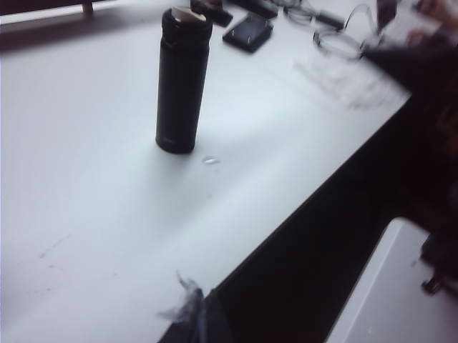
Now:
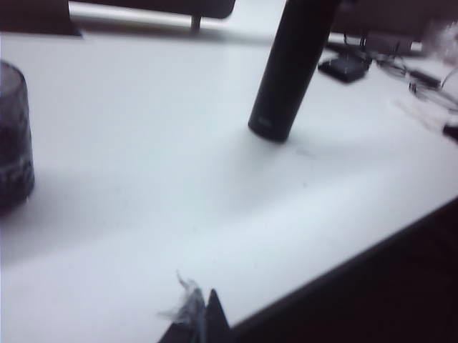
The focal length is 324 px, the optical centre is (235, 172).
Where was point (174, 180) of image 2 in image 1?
[93, 228]
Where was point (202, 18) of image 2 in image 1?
[94, 3]
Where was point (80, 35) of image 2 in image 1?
out of view
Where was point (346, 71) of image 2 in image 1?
[249, 42]
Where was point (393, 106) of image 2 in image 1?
[295, 71]
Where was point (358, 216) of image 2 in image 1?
[256, 215]
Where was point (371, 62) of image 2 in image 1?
[278, 13]
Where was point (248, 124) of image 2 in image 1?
[156, 141]
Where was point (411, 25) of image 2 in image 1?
out of view
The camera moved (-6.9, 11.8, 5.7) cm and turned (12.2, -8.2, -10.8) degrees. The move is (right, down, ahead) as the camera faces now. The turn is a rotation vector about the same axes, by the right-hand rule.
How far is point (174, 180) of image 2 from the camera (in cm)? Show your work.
Match in image 1: (93, 228)
Lens distortion: small
Corrected for the turn = (93, 228) rotated by (-12.2, 8.2, 10.8) degrees = (125, 273)
Shift in y = 273 - 180 = 93 px
Pixels from centre = 273 - 172 = 101 px
Depth = (focal length · move down - pixels from centre · move ahead) / shift = (324 · 11.8 - 101 · 5.7) / 93 = (3823.2 - 575.7) / 93 = 3247.5 / 93 = 34.9 cm
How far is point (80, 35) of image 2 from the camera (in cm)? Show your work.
Match in image 1: out of view, so can't triangulate
Depth ≈ 59.4 cm
